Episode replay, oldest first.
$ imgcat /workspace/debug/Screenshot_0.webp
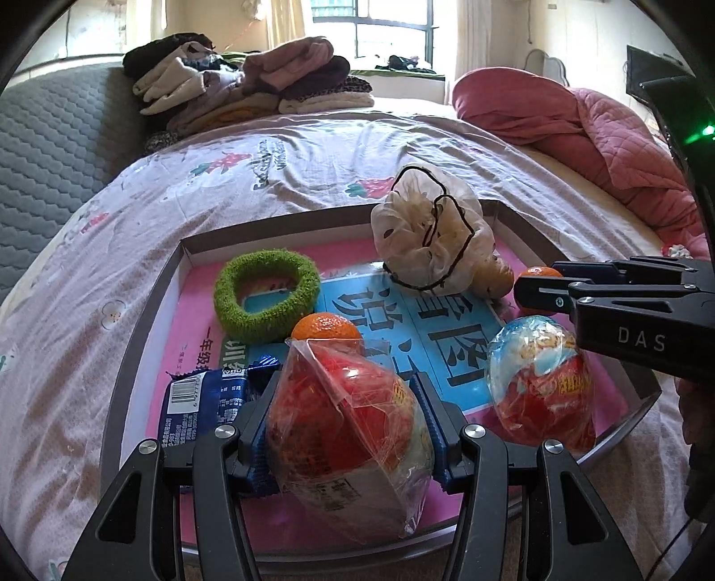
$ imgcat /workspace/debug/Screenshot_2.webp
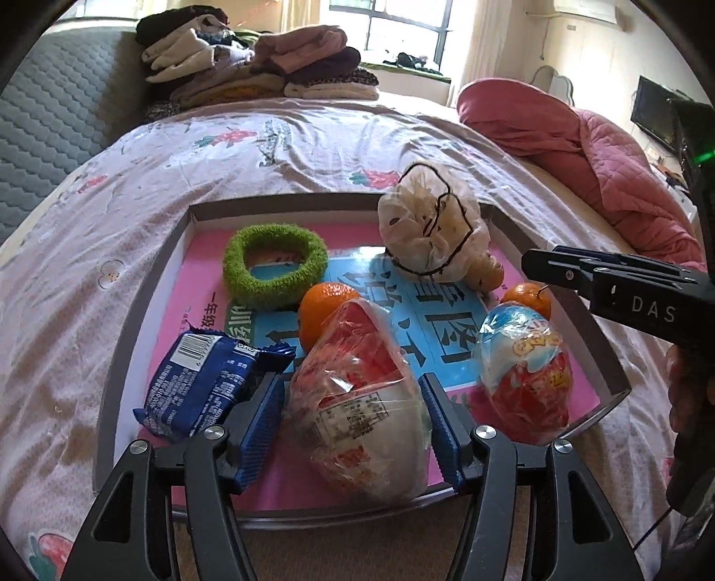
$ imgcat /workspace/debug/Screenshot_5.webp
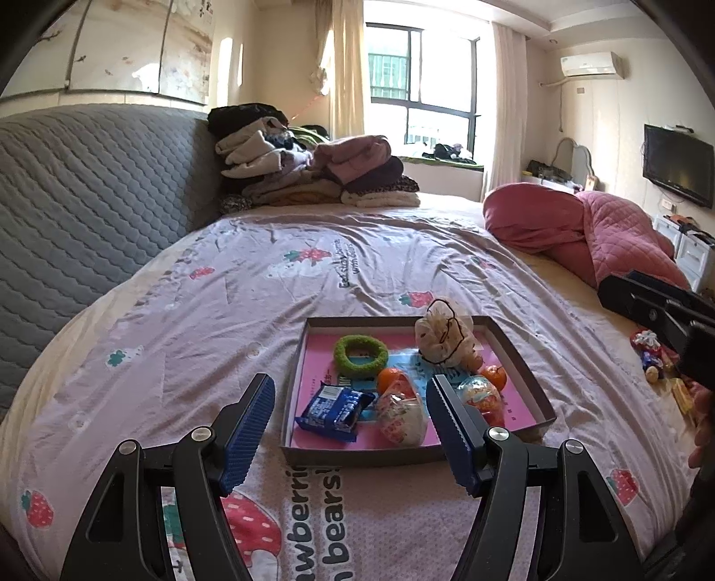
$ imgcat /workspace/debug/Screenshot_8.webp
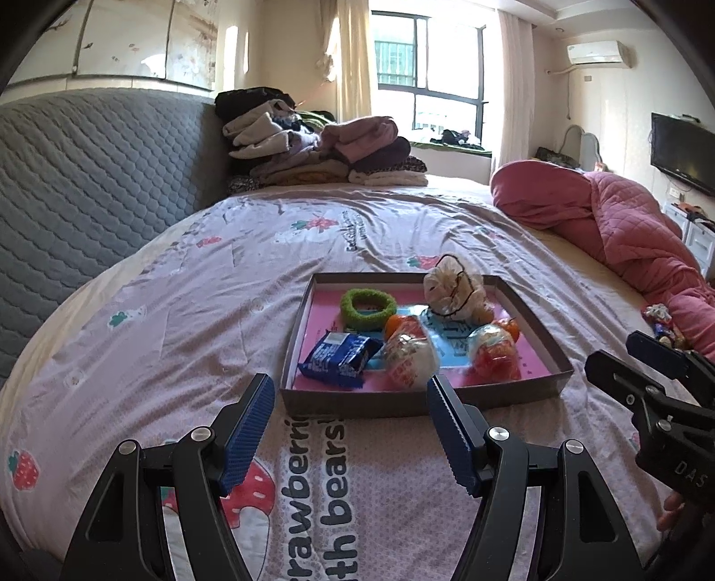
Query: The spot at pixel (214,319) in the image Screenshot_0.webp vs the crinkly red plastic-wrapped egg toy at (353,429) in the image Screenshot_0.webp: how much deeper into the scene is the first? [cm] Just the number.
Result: 10.4
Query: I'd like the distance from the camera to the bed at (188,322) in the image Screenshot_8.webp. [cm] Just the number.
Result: 33.7
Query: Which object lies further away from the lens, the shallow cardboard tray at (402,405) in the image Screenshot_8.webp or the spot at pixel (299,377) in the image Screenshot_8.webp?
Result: spot at pixel (299,377) in the image Screenshot_8.webp
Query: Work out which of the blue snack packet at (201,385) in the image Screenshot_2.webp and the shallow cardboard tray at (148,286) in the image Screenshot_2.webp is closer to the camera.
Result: blue snack packet
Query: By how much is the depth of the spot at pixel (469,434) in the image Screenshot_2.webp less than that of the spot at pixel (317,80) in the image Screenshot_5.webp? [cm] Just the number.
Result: 190.9
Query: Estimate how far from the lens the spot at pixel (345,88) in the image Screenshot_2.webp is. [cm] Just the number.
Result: 82.9
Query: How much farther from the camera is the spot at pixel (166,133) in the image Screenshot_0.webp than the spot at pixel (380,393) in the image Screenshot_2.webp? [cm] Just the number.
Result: 69.8
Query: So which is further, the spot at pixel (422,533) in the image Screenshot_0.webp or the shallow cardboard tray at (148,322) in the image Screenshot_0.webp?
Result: shallow cardboard tray at (148,322) in the image Screenshot_0.webp
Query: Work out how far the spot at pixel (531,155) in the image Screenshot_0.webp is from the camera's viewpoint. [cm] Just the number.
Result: 48.7
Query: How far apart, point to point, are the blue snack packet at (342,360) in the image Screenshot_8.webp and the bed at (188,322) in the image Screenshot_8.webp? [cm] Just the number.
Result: 23.7
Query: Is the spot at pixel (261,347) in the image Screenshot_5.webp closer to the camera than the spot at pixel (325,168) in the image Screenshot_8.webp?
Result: Yep.
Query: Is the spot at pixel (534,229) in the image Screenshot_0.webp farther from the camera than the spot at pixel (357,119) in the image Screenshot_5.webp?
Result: Nope.
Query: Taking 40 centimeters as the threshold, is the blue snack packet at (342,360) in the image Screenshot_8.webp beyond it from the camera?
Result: Nope.
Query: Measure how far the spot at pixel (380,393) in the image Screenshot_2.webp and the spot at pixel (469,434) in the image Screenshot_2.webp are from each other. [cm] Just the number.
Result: 3.2
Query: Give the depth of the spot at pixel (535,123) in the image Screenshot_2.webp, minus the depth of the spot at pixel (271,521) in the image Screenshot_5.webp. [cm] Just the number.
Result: 32.9
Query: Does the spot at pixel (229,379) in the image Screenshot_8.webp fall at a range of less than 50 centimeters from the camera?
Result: Yep.
